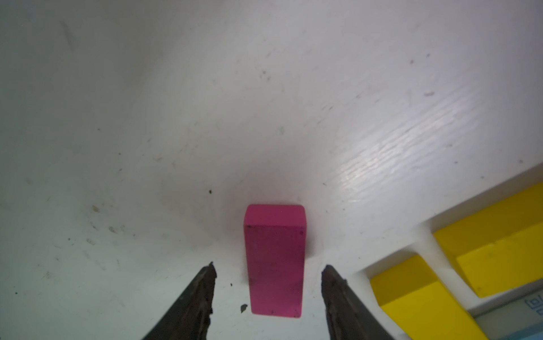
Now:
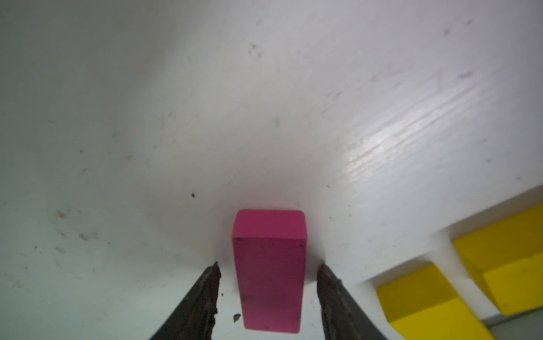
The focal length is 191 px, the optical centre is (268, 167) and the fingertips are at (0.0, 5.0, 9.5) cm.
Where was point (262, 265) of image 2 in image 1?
[268, 249]
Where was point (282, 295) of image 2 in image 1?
[285, 279]
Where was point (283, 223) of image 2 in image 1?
[286, 215]
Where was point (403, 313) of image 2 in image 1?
[392, 297]
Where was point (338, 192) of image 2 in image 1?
[332, 189]
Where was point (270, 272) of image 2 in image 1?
[275, 256]
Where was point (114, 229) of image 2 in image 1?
[140, 222]
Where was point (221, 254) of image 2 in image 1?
[232, 243]
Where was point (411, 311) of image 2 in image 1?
[398, 295]
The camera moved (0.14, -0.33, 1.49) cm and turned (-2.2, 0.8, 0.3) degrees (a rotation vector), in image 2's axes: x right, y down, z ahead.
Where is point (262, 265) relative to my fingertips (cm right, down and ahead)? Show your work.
Match in image 1: (268, 249)
Lens distortion: small
Corrected for the turn = (268, 249) rotated by (2.2, -0.8, -0.3) degrees = (266, 240)
Shift in y = 240 - 265 = -25 px
Pixels from centre = 240 - 167 = 73 px
Depth = (focal length * move down - pixels from centre * move ahead) / shift = (191 * (-0.33) - 73 * 1.49) / (-25) = (-63.03 - 108.77) / (-25) = -171.8 / (-25) = 6.9 cm
Right of the camera ≈ -0.2 cm
Down from the camera ≈ 3.3 cm
From the fingertips = (right, down, depth) - fingertips = (-0.2, 3.3, 6.9) - (0.0, 5.0, 9.5) = (-0.2, -1.7, -2.6) cm
Between the fingers? no
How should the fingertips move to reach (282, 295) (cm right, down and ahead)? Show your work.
Match in image 1: (285, 279)
Lens distortion: small
Corrected for the turn = (285, 279) rotated by (2.2, -0.8, -0.3) degrees = (283, 269)
Shift in y = 269 - 295 = -26 px
Pixels from centre = 269 - 167 = 102 px
Depth = (focal length * move down - pixels from centre * move ahead) / shift = (191 * (-0.33) - 102 * 1.49) / (-26) = (-63.03 - 151.98) / (-26) = -215.01 / (-26) = 8.3 cm
Right of the camera ≈ 0.6 cm
Down from the camera ≈ 5.2 cm
From the fingertips = (right, down, depth) - fingertips = (0.6, 5.2, 8.3) - (0.0, 5.0, 9.5) = (0.6, 0.2, -1.2) cm
Between the fingers? yes
